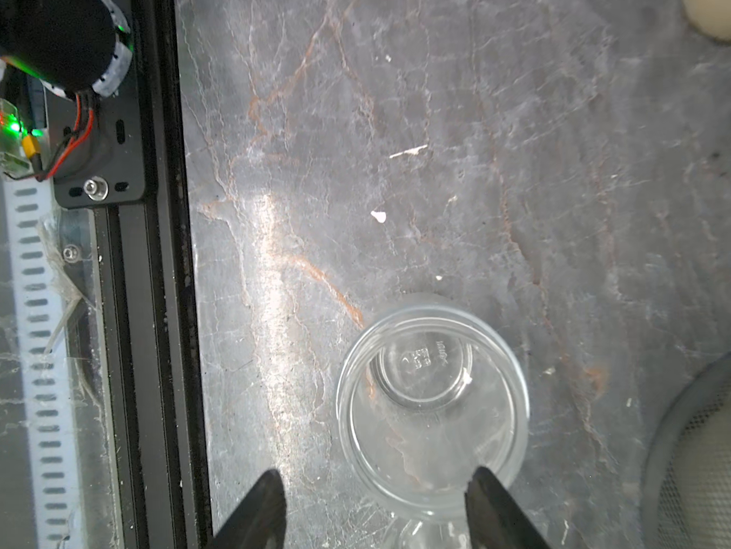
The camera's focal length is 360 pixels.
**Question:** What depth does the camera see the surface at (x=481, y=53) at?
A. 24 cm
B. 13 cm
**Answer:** A

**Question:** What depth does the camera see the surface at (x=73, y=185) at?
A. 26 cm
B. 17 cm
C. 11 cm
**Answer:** A

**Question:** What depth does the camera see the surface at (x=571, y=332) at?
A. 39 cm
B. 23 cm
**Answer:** B

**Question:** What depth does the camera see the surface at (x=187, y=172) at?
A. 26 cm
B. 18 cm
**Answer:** A

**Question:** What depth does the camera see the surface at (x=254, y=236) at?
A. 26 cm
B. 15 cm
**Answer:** A

